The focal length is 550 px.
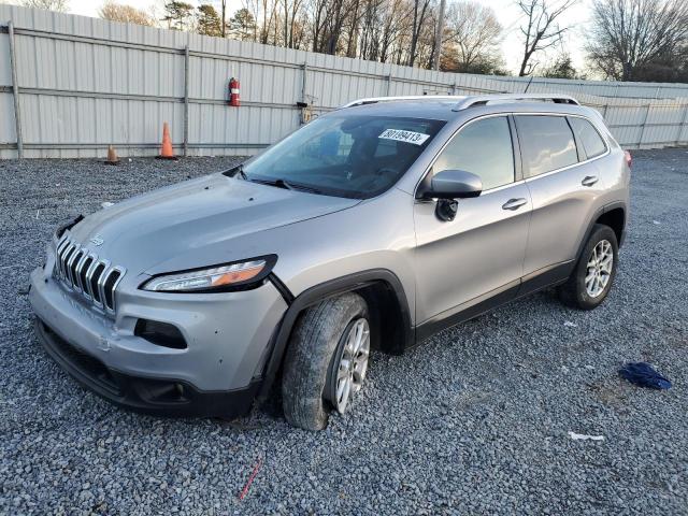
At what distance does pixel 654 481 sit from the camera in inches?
106

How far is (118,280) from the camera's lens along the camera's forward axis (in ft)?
8.05

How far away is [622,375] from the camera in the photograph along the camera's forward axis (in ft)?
12.4

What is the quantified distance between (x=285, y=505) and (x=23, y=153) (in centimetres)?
1019

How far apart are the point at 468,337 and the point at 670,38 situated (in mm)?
55711

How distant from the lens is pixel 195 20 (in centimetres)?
4019

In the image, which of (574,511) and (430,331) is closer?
(574,511)

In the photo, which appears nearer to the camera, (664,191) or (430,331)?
(430,331)

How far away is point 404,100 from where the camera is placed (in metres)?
4.24

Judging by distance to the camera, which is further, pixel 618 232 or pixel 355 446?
pixel 618 232

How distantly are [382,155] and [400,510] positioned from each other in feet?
6.67

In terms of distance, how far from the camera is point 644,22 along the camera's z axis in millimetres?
49594

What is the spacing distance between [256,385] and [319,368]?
32 cm

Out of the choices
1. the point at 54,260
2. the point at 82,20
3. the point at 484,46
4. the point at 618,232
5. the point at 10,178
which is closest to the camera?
the point at 54,260

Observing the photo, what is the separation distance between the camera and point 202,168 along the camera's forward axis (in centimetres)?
1123

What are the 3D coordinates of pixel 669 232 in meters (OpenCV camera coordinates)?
(5.19, -0.40, 8.72)

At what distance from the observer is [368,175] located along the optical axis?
3301 mm

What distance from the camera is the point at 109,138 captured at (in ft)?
36.8

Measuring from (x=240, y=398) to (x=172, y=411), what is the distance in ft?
1.00

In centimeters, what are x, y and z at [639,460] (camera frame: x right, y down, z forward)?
(154, 106, 285)

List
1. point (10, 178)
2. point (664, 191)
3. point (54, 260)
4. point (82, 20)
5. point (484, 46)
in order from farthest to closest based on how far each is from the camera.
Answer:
point (484, 46), point (664, 191), point (82, 20), point (10, 178), point (54, 260)

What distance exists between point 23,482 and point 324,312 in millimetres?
1505

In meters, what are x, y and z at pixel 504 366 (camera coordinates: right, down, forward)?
(1.12, 0.75, 3.81)
